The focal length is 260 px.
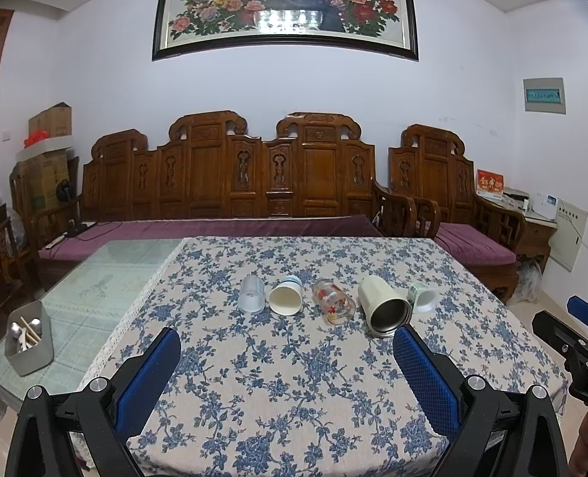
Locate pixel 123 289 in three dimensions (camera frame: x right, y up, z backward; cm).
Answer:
(-46.8, -13.6, -60.3)

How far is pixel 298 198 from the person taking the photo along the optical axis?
62.20 inches

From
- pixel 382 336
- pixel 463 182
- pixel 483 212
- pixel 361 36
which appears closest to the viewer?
pixel 382 336

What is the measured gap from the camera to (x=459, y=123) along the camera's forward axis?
1500 millimetres

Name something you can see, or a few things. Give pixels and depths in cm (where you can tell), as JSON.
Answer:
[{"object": "floral tablecloth", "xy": [287, 391], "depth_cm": 35.9}, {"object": "glass tabletop", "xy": [116, 271]}]

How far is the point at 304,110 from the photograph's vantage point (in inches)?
59.39

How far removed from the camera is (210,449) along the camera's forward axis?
9.88 inches

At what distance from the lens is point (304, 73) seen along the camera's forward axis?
1427 mm

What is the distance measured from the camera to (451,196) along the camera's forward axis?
1578 mm

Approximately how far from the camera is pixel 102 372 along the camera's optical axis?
33.6 cm

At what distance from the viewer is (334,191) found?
158.0 cm

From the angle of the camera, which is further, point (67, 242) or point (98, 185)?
point (98, 185)

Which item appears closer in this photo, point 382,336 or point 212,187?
point 382,336

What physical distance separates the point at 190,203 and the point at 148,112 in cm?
74.6

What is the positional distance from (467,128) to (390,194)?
1.011m

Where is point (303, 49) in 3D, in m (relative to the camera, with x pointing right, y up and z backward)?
(0.070, 1.221, -1.368)

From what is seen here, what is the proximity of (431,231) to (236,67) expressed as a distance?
1483mm

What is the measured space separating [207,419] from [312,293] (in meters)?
0.357
